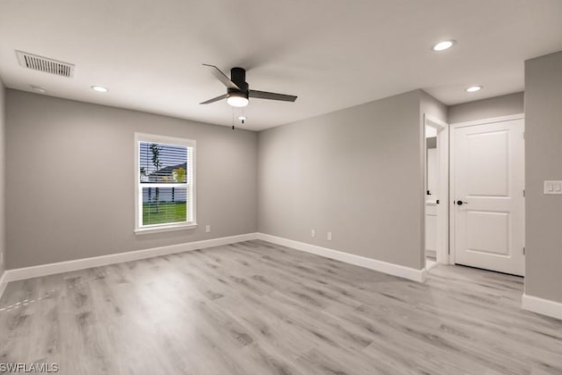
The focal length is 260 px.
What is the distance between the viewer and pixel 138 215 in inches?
179

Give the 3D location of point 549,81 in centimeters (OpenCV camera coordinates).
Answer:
(267, -105, 254)

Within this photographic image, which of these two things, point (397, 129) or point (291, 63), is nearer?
point (291, 63)

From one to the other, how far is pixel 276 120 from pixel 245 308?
11.9 feet

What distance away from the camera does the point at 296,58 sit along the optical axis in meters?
2.67

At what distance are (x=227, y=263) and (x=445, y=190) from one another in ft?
12.6

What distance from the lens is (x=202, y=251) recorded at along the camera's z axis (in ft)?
16.6

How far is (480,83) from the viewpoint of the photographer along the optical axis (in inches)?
129

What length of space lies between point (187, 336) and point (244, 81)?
2.58 meters

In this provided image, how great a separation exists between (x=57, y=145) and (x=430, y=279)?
226 inches

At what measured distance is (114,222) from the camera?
169 inches

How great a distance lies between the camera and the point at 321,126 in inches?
189

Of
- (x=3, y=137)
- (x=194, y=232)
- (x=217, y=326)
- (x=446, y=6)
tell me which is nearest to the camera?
(x=446, y=6)

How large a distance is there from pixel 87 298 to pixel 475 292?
457cm

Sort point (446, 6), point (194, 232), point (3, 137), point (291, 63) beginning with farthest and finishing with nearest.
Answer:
point (194, 232) → point (3, 137) → point (291, 63) → point (446, 6)

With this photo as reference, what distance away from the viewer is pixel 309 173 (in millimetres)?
5022

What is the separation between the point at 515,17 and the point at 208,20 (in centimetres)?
241

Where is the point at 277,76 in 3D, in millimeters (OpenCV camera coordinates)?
(-37, -1339, 3099)

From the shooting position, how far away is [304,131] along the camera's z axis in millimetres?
5129

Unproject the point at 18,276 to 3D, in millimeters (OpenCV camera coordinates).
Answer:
(-3584, 1212, 3513)

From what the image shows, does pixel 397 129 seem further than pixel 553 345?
Yes

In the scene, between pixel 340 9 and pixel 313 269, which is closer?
pixel 340 9

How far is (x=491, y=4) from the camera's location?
6.07 feet
